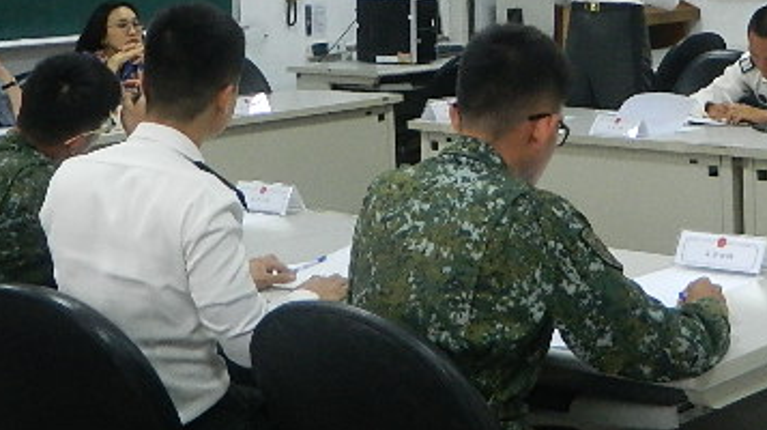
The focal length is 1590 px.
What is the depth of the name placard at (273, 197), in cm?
419.6
